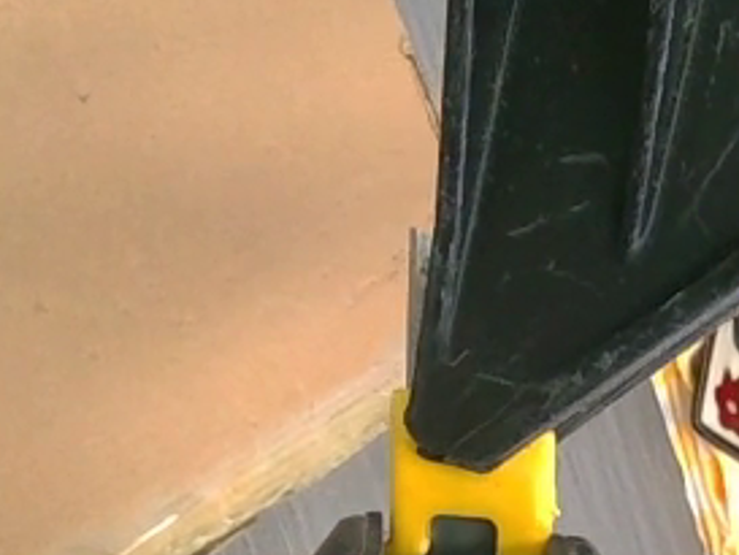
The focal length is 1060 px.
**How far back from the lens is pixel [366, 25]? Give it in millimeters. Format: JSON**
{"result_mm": 410}

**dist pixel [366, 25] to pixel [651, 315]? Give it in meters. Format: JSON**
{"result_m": 0.309}

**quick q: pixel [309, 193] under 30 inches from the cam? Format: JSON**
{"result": true}

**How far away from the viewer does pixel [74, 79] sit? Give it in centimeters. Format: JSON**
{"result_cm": 33.9}

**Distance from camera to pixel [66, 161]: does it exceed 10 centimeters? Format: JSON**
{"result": true}

